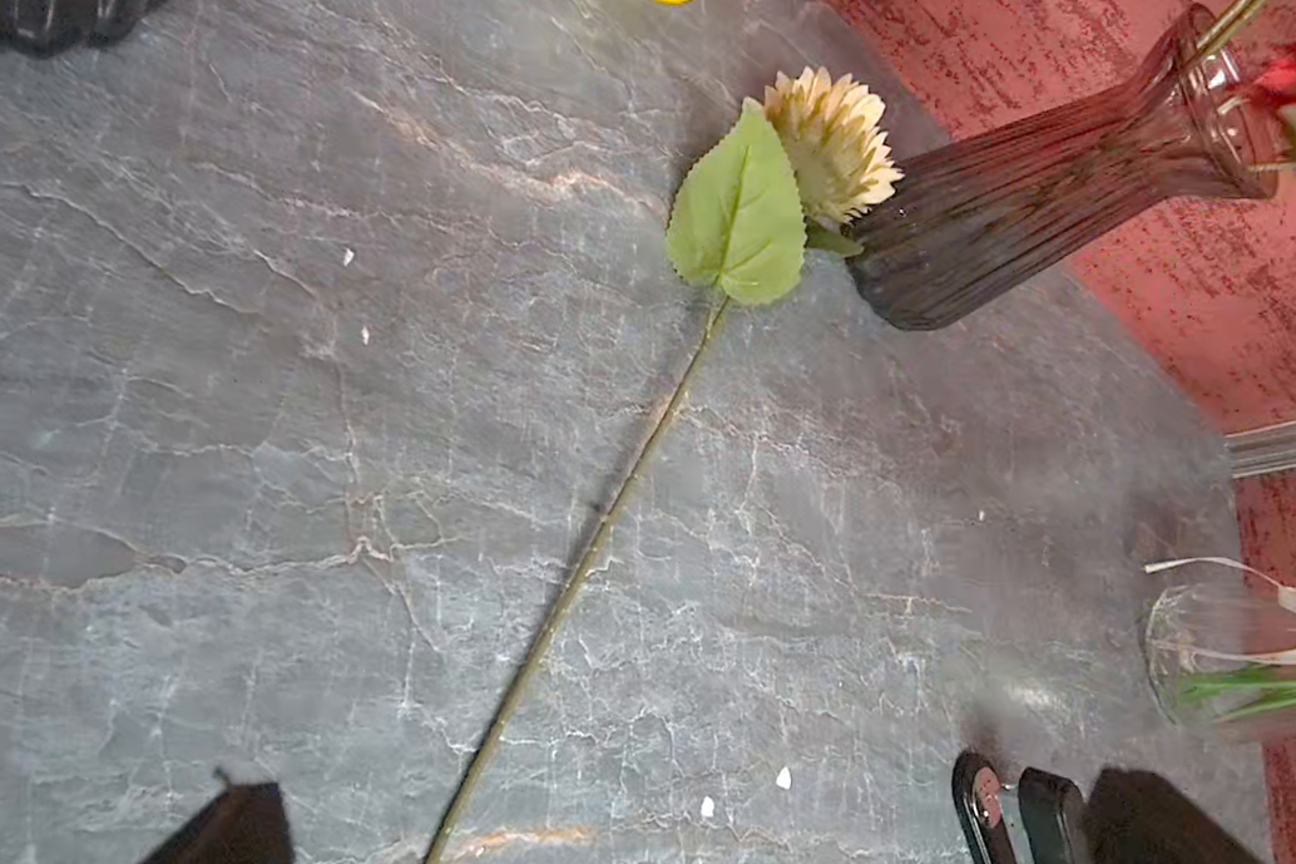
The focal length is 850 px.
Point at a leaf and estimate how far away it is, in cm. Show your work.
Position in the image: (738, 202)
Opposite edges: (674, 202), (799, 202)
Apparent size = 799 − 674 = 125 px
Actual size ≈ 6.4 cm
Depth = focal length × actual size ÷ apparent size = 850 × 6.4 ÷ 125 = 43.5 cm
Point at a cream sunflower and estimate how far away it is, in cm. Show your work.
Position in the image: (821, 113)
Opposite edges: (809, 68), (864, 211)
Apparent size = √((864 − 809)² + (211 − 68)²) = 153 px
Actual size ≈ 8.1 cm
Depth = focal length × actual size ÷ apparent size = 850 × 8.1 ÷ 153 = 45.0 cm
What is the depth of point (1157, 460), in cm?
77.8
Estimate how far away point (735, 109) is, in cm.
50.5
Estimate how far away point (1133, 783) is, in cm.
8.8
